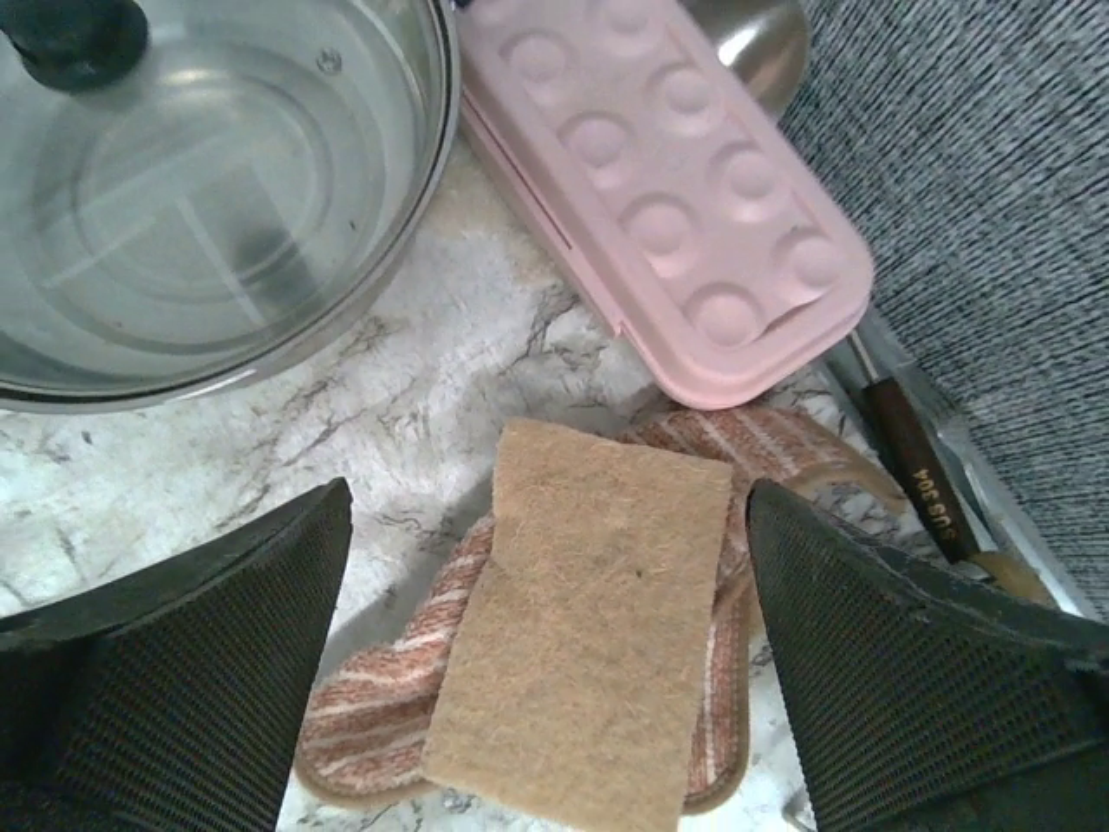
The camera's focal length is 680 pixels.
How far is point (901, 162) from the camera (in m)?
0.340
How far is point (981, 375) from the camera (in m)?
0.366
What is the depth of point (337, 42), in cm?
35.1
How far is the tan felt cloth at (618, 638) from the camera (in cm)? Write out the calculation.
True size ~ 9.5 cm
Opposite edges: (469, 604), (704, 658)
Size in pixels = sqrt((704 - 469)**2 + (658 - 604)**2) = 241 px
Distance from the camera = focal length * true size / size in pixels = 680 * 9.5 / 241 = 26.8 cm
